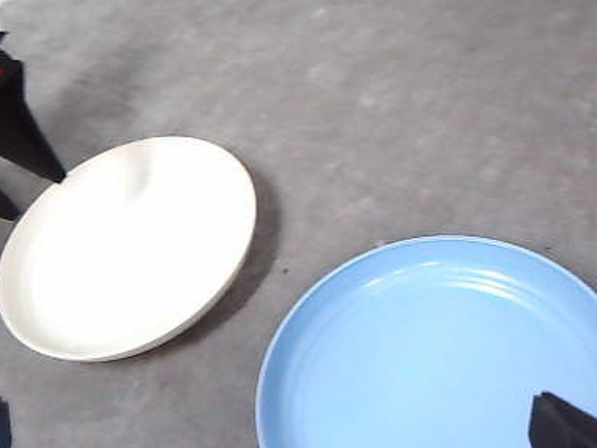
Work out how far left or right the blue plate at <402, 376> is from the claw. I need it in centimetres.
right 7.6 centimetres

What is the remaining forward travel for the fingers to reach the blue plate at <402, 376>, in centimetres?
roughly 24.8 centimetres

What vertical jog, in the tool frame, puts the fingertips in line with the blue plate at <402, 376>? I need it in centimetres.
down 14.4 centimetres

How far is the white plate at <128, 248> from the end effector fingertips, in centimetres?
roughly 43.0 centimetres

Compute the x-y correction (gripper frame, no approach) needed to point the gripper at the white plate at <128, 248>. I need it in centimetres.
left 10.7 centimetres / down 12.4 centimetres

